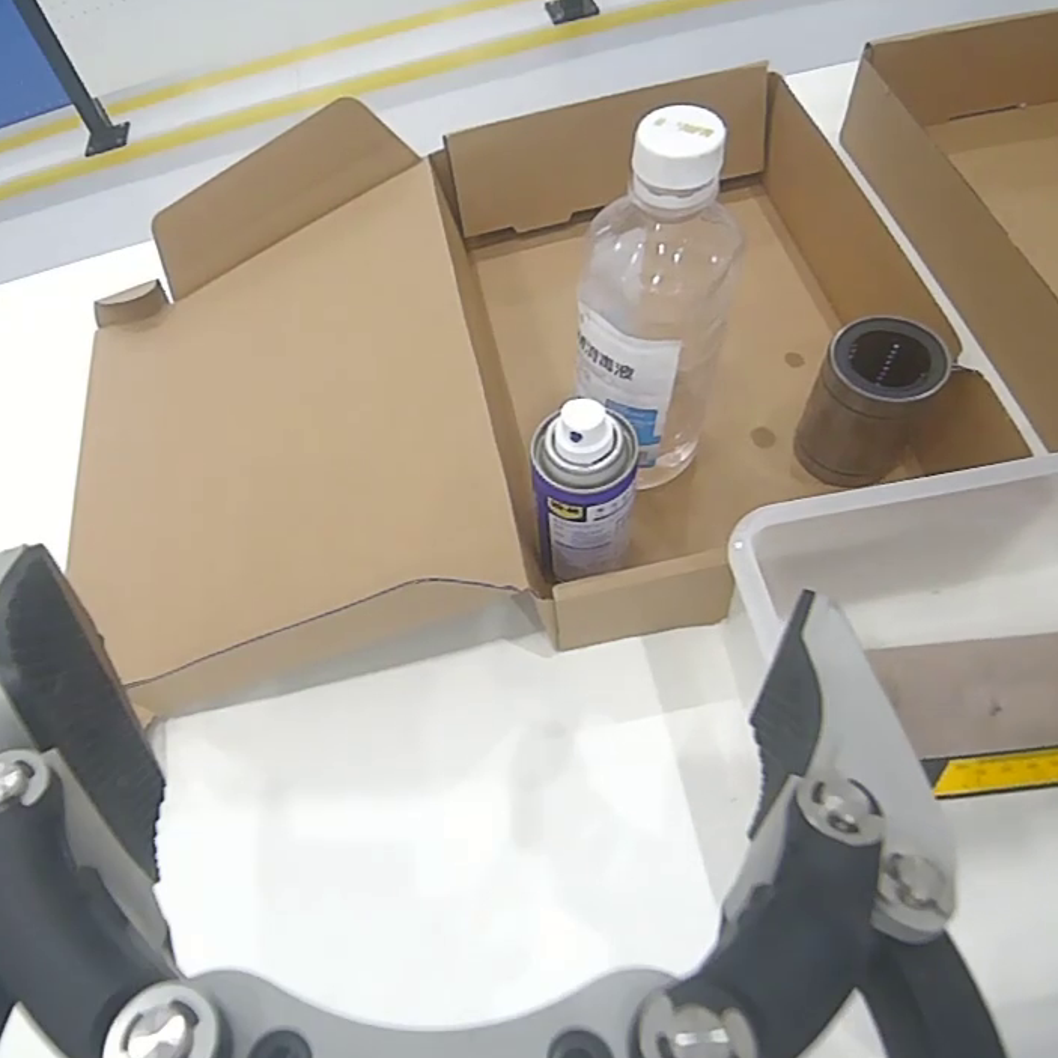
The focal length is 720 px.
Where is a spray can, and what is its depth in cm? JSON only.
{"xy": [581, 450], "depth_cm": 28.2}
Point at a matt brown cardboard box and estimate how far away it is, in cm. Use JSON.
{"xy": [300, 477], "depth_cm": 38.3}
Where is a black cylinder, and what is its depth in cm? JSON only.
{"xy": [888, 367], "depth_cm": 33.2}
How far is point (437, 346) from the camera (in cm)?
37.7
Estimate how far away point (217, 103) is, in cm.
221.3
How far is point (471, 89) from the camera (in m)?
2.032
